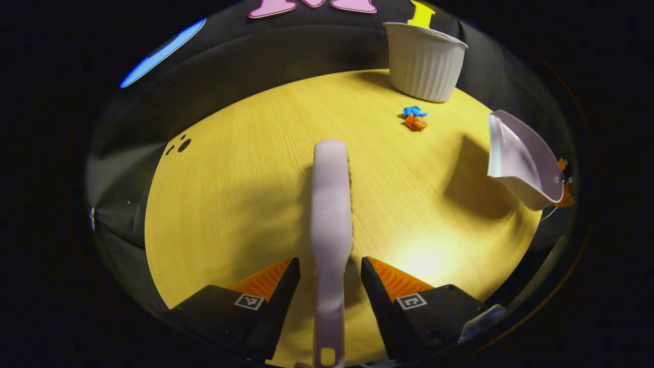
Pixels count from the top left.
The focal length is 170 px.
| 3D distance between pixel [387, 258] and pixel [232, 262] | 17.7 cm |
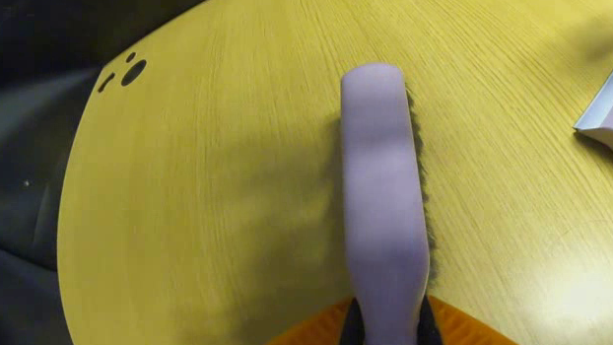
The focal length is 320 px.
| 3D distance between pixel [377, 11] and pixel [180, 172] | 24.9 cm |
